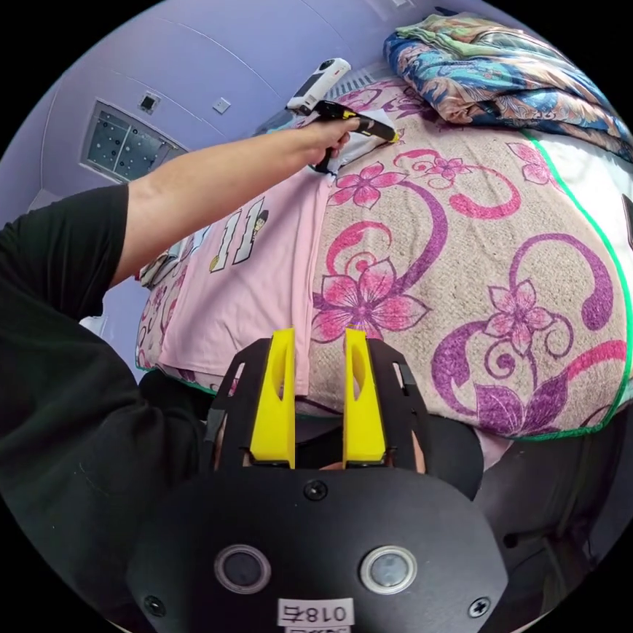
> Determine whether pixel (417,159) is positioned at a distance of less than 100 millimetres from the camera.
no
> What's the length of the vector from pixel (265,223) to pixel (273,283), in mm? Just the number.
178
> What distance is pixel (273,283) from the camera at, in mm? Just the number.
316
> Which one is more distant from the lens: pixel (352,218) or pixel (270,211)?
pixel (270,211)
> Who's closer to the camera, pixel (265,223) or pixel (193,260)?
pixel (265,223)
